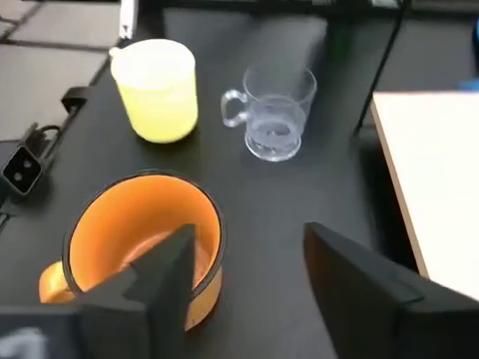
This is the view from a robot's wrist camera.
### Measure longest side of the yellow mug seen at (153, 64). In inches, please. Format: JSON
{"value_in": 4.4}

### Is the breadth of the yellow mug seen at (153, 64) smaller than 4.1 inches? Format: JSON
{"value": true}

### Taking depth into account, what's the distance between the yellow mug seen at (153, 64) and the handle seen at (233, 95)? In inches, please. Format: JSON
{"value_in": 3.7}

